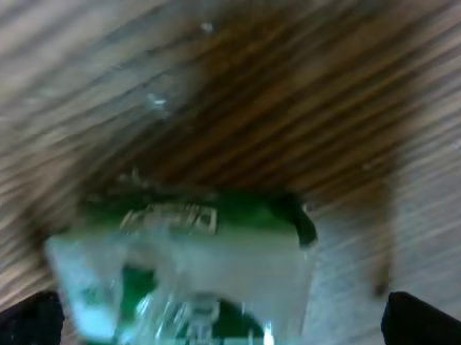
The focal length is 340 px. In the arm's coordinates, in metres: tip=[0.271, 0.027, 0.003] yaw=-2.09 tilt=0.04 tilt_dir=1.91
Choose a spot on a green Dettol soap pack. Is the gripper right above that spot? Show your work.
Green Dettol soap pack: pixel (182, 263)
Spot straight below the gripper: (216, 312)
Offset right in the picture: about -0.007 m
Offset up in the picture: about 0.028 m
Picture right, in the arm's axes = (cos(yaw), sin(yaw)) = (cos(-2.09), sin(-2.09)) = (-0.496, -0.868)
Picture up, in the arm's axes = (-sin(yaw), cos(yaw)) = (0.868, -0.496)
Move = offset right * picture right + offset up * picture up = -0.007 * (-0.496, -0.868) + 0.028 * (0.868, -0.496) = (0.028, -0.008) m
New position = tip + move = (0.271, 0.027) + (0.028, -0.008) = (0.299, 0.019) m
Length of the move = sqrt(0.028^2 + (-0.008)^2) = 0.029 m
Lined up (within 0.02 m)? 0.029 >= 0.02, so no
